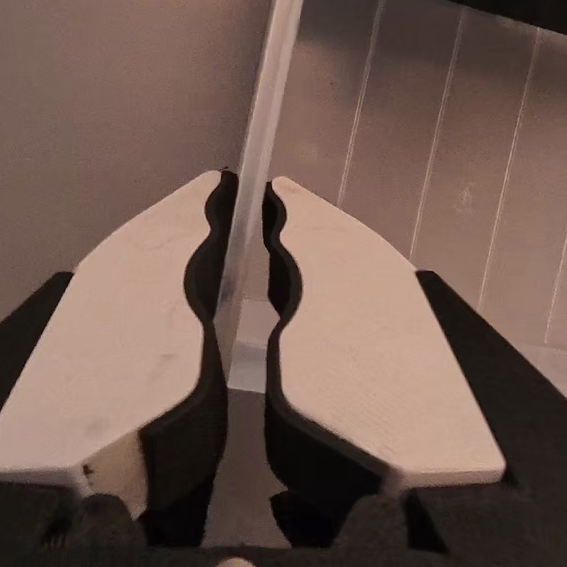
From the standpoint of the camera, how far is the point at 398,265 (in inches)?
3.86

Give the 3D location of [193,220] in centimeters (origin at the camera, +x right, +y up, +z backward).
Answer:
(-1.8, 1.3, -10.6)

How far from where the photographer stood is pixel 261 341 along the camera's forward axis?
183mm

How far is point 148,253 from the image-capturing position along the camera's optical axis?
98 mm

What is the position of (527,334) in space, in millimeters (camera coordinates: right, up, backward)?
(105, -20, -243)

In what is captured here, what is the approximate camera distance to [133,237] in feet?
0.33

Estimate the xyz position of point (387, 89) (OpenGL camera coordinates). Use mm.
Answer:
(41, 78, -207)

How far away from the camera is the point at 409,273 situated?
0.10 meters

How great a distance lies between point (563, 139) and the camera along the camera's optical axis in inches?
9.03

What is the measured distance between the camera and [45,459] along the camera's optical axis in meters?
0.07

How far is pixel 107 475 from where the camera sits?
67 millimetres

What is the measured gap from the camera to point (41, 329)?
0.08 meters
